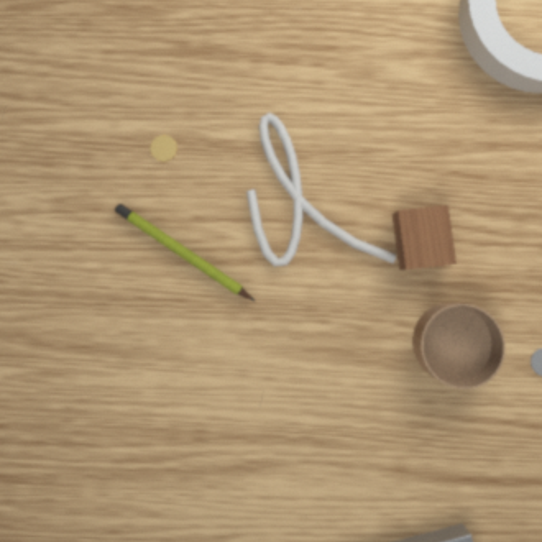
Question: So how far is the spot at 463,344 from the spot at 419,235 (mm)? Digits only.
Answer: 78

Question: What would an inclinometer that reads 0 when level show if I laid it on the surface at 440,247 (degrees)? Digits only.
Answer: 0

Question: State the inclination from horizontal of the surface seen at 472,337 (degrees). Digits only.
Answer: 0

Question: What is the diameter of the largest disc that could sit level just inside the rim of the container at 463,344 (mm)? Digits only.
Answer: 50

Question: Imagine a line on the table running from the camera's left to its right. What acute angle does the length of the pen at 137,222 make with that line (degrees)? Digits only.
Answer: 34

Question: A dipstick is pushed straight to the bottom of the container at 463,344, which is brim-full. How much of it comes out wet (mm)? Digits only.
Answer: 21

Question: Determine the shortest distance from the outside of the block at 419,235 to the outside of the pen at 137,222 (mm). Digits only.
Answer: 99

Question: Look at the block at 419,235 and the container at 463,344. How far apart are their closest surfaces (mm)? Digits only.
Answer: 25

